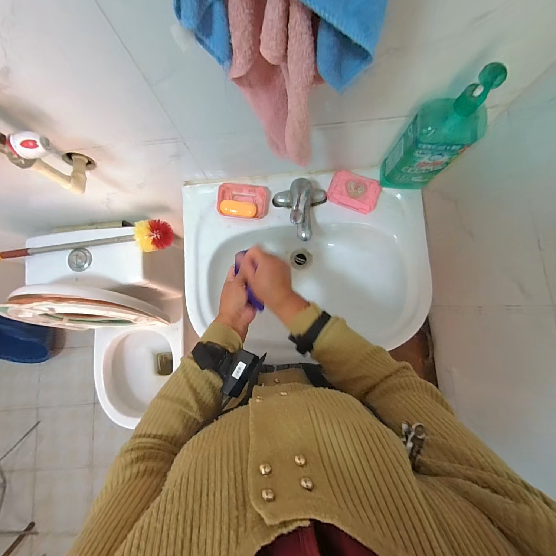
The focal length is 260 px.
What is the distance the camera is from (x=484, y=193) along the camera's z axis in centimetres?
55.7

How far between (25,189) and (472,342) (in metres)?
1.254

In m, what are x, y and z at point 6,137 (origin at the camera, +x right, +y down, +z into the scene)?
(-0.400, -0.207, 0.375)

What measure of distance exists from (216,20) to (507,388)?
763mm

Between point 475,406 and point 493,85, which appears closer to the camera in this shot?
point 493,85

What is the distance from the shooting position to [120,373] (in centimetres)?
107.7

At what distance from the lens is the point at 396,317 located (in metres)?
0.615

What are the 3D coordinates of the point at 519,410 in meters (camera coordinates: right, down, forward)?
(0.474, 0.261, 0.502)

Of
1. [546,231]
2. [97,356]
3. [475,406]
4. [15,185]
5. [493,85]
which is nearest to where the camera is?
[493,85]

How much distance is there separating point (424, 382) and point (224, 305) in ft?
1.057

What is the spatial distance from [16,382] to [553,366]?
86.48 inches

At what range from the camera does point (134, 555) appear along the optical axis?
0.533 ft

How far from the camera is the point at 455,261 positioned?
0.656 meters

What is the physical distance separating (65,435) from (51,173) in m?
1.735

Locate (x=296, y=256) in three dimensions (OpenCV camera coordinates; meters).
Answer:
(0.056, -0.065, 0.764)

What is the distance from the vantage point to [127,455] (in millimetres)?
306

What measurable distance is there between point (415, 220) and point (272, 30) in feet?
1.681

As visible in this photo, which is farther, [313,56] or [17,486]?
[17,486]

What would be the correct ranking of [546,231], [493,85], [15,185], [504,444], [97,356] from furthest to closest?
1. [97,356]
2. [15,185]
3. [504,444]
4. [546,231]
5. [493,85]

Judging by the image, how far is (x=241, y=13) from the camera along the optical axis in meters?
0.222

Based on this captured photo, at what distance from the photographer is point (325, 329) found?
1.321 ft

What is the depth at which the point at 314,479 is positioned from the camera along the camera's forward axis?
0.619 ft

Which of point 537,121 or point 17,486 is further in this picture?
point 17,486
